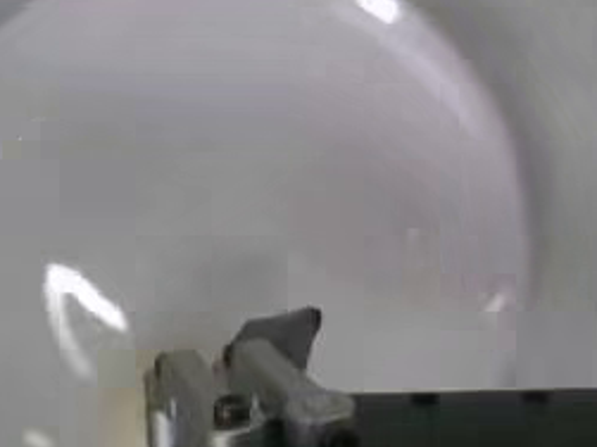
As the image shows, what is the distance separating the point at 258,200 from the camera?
0.437 m

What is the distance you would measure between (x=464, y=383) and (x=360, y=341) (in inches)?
2.46

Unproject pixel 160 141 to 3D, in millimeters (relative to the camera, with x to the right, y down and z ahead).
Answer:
(-71, -44, 433)

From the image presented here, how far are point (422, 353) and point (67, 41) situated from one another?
0.807 ft

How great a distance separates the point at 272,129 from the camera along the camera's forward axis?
433 millimetres

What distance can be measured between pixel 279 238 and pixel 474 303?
112 millimetres

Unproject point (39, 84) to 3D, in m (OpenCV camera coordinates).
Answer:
(-0.128, -0.071, 0.420)

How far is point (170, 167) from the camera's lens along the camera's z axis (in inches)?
17.13

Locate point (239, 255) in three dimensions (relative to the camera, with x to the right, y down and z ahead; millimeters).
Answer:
(-30, 17, 438)

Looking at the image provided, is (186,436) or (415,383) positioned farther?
(415,383)

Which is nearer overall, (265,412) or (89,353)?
(265,412)

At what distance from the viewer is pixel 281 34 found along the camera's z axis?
421 millimetres

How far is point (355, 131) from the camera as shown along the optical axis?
0.430m

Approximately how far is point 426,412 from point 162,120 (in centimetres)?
30.3

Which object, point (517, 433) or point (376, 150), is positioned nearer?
point (517, 433)

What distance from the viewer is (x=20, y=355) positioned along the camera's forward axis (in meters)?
0.439

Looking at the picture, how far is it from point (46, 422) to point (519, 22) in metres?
0.333

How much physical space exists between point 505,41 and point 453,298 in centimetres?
15.0

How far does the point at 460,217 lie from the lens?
42.7cm

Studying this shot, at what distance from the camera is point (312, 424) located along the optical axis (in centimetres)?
15.0

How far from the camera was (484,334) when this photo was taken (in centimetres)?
42.9
